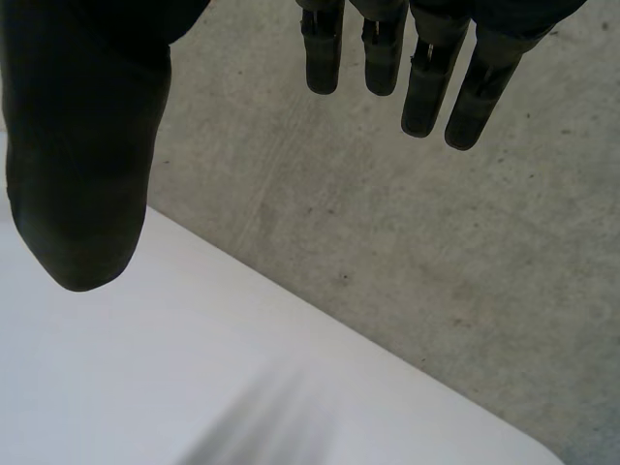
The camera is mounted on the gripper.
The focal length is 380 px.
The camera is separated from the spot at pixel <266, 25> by 0.682m.
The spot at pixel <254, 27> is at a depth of 0.689m.
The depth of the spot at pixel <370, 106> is 0.644m.
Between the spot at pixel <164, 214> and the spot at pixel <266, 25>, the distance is 0.411m.
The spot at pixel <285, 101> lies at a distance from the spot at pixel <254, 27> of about 0.148m.
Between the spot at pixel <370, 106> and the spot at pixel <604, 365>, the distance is 0.549m.
